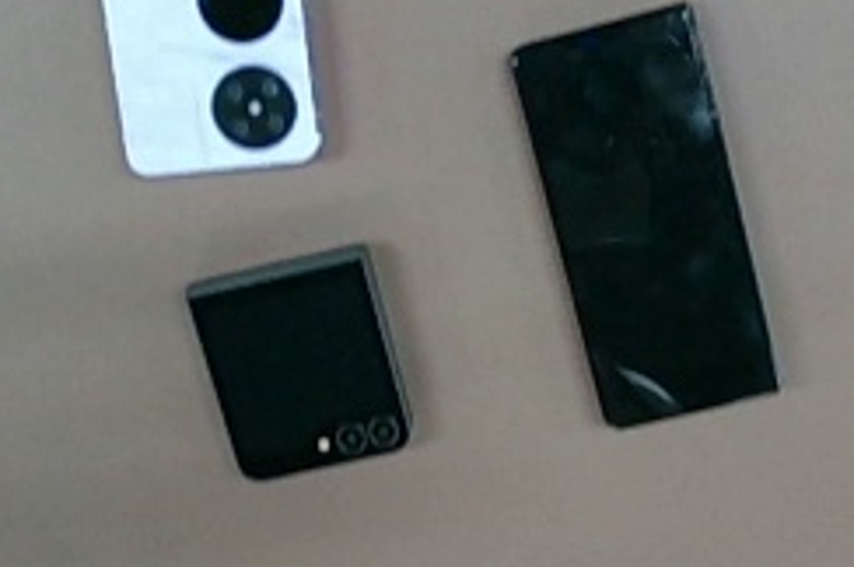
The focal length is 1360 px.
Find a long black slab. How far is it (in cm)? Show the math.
Pixel: (642, 208)
Edge pixels: (598, 26), (694, 410)
Size in the image = √((694 - 598)² + (410 - 26)²) = 396 px
Actual size ≈ 15.6 cm
Depth = focal length × actual size / size in the image = 1360 × 15.6 / 396 = 53.6 cm
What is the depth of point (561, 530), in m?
0.560
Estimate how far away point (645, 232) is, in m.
0.529
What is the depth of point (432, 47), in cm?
51.8
